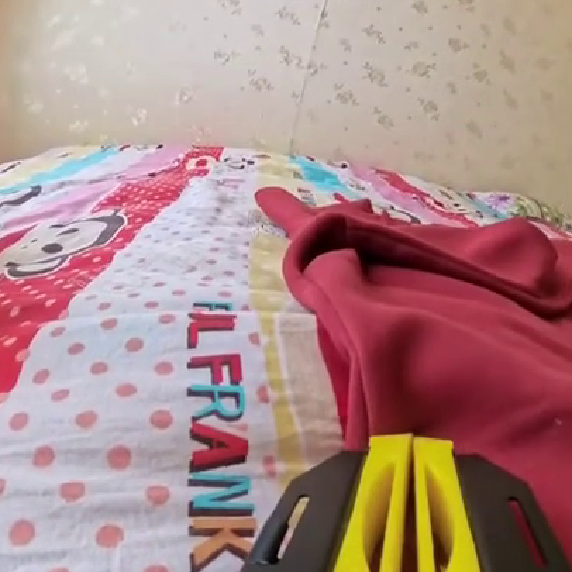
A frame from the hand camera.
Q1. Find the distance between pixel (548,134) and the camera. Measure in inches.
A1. 64.2 inches

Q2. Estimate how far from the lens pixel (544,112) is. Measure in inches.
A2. 62.8 inches

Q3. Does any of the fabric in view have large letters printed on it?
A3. Yes, it does.

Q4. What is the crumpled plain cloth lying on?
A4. It is lying on colorful bedding printed with dots, letters and cartoon faces.

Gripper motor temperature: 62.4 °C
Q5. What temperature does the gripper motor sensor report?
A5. 62.4 °C

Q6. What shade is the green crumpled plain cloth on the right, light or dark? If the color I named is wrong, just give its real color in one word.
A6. Red

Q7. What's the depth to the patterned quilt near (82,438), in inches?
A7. 5.4 inches

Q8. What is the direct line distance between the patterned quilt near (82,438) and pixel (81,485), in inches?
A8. 0.9 inches

